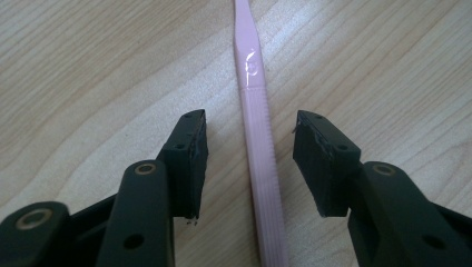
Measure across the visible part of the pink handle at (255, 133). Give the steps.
True span ≈ 1.2 cm
Endpoints: (245, 135), (270, 132)
Span in the image = √((270 − 245)² + (135 − 132)²) = 25 px
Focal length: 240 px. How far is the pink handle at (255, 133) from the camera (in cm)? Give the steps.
Distance = focal length × true span ÷ span in the image = 240 × 1.2 ÷ 25 = 11.5 cm
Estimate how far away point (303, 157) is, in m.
0.10
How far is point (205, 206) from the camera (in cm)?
11.7
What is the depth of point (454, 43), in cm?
12.7
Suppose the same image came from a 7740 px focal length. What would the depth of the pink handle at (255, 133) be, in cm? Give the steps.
Distance = focal length × true span ÷ span in the image = 7740 × 1.2 ÷ 25 = 371.5 cm
